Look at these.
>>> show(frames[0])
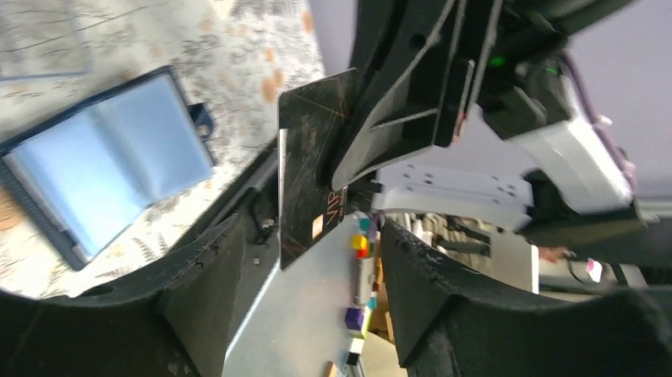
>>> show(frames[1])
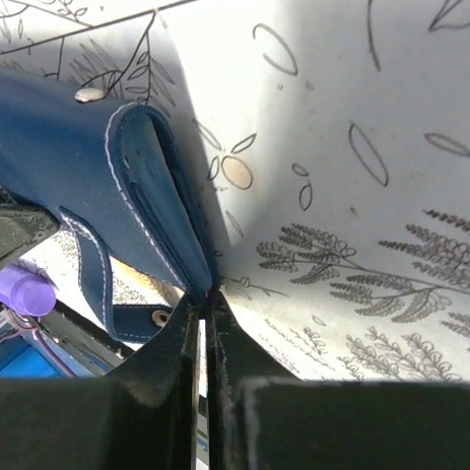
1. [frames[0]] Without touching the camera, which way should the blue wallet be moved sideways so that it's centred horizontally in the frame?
Right.
